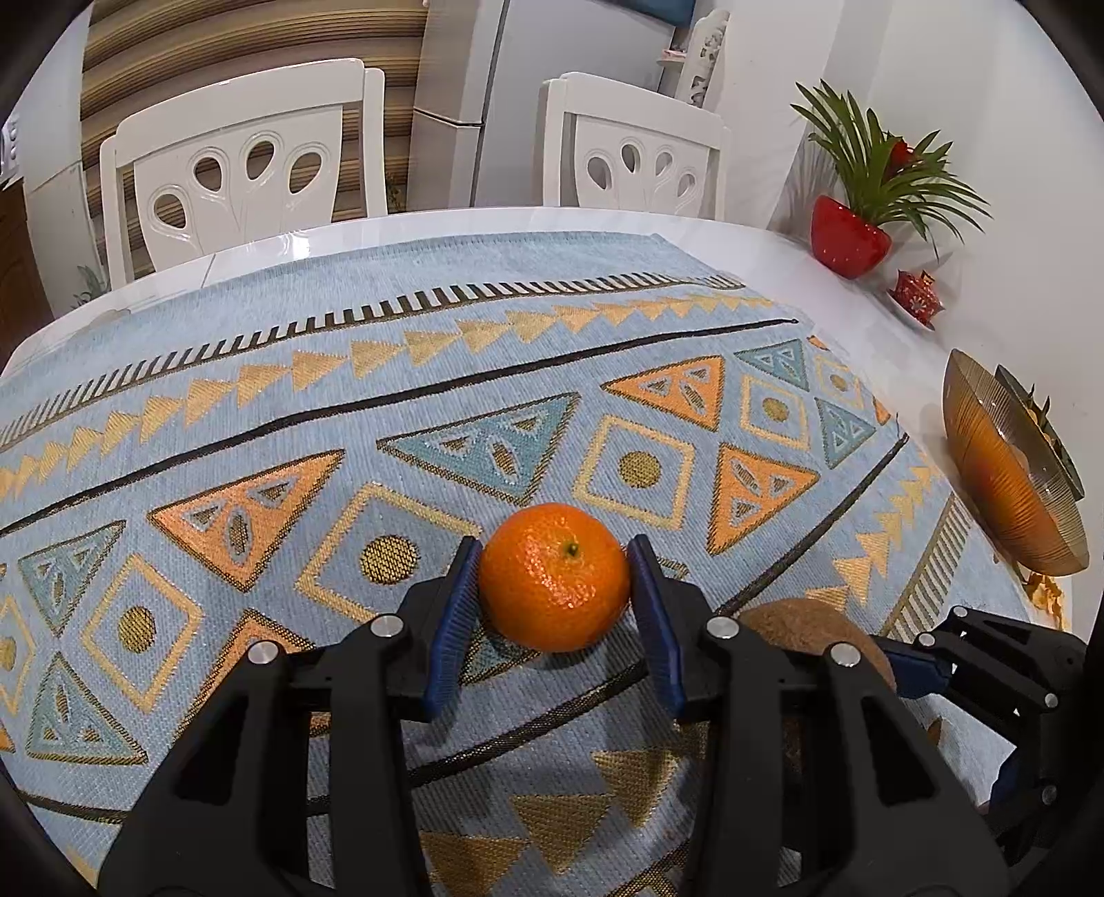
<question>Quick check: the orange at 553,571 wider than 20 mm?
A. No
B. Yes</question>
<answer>B.</answer>
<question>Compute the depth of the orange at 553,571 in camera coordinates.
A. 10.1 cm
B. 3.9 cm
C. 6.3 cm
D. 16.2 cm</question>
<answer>A.</answer>
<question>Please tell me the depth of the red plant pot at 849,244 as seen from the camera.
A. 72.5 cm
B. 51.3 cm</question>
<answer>B.</answer>
